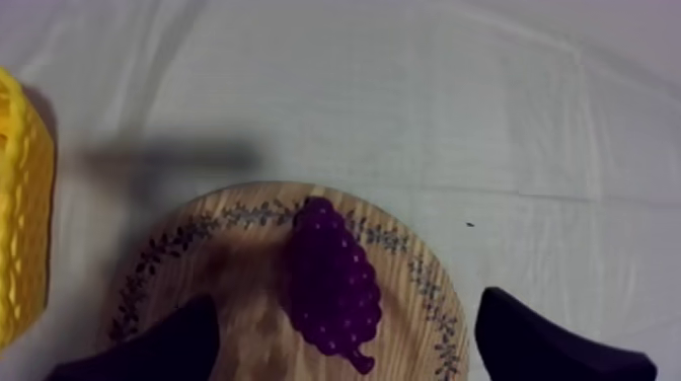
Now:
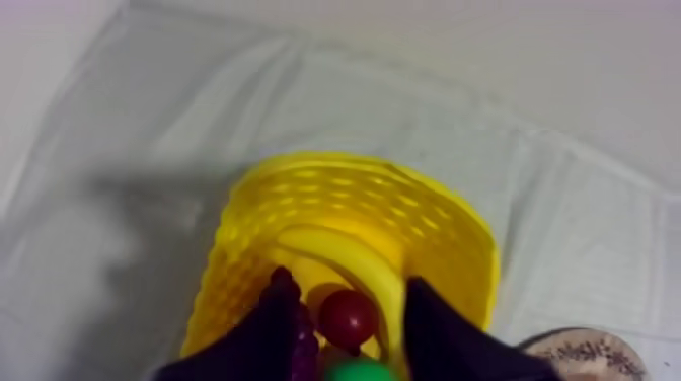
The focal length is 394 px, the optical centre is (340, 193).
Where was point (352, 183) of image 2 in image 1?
out of view
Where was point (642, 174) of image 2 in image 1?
out of view
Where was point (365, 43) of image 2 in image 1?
out of view
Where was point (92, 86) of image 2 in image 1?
out of view
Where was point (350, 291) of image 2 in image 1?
out of view
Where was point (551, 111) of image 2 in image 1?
out of view
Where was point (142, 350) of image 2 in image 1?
out of view
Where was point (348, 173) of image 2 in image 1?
out of view
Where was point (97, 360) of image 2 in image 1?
out of view
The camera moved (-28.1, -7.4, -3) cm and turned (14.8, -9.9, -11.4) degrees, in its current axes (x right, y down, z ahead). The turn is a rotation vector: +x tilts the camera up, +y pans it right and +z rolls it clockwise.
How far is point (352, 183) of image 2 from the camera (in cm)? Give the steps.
Same point in image 1: out of view, so can't triangulate
Depth by eye ~ 31.8 cm
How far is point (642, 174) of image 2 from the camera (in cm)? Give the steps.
Same point in image 1: out of view, so can't triangulate
Depth by eye ~ 47.2 cm
